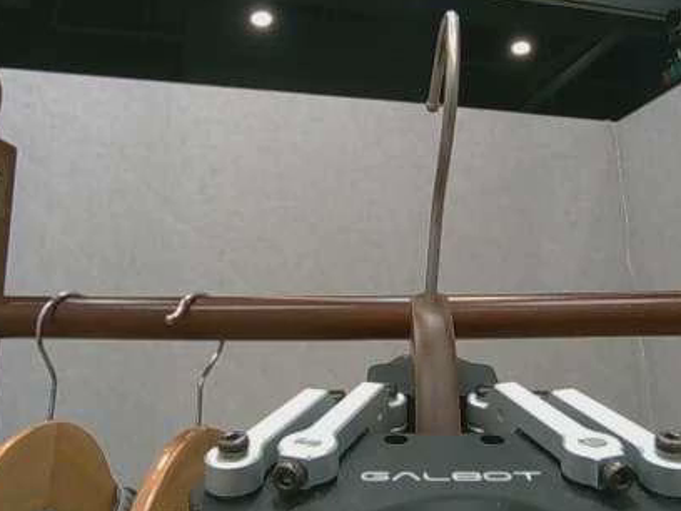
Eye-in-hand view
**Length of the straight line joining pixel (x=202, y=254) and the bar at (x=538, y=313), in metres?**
1.64 metres

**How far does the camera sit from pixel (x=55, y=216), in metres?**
1.85 metres

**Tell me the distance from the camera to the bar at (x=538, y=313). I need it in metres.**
0.35 metres

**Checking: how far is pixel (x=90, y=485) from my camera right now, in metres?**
0.38 metres

